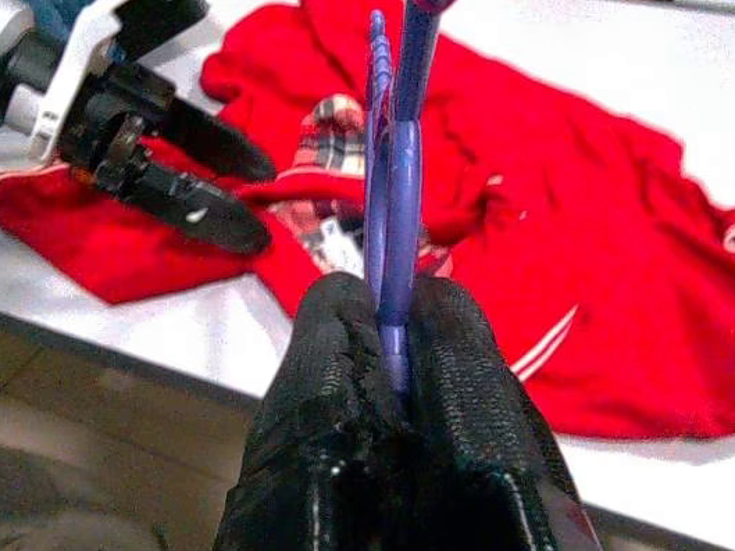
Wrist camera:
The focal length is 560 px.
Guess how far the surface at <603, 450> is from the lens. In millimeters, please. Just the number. 234
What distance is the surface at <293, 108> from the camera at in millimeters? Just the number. 415
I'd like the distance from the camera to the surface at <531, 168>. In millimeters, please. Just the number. 355
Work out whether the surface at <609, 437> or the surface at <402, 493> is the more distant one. surface at <609, 437>
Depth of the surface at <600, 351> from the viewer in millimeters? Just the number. 250
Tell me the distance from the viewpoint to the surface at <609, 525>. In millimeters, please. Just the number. 224
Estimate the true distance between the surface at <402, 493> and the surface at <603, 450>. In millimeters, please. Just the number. 202
